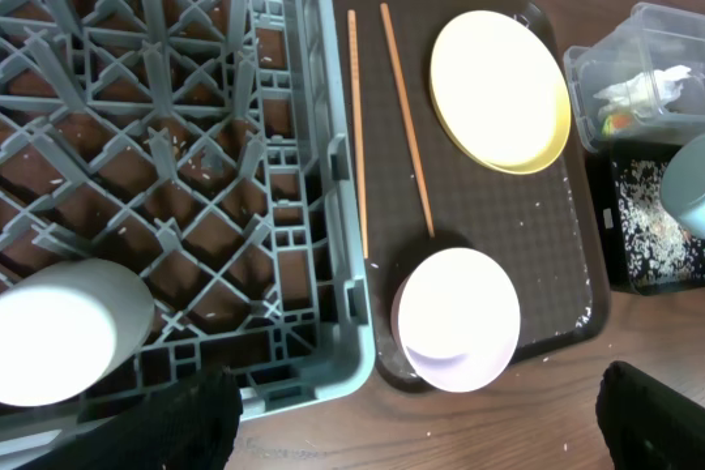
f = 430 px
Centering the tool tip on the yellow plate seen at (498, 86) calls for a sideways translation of 9 cm right.
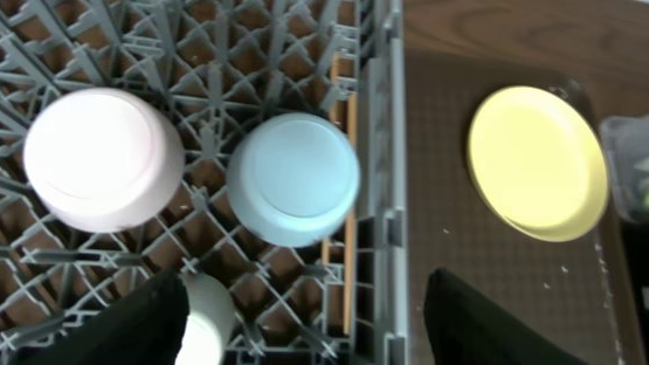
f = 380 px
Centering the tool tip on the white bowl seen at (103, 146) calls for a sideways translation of 15 cm left.
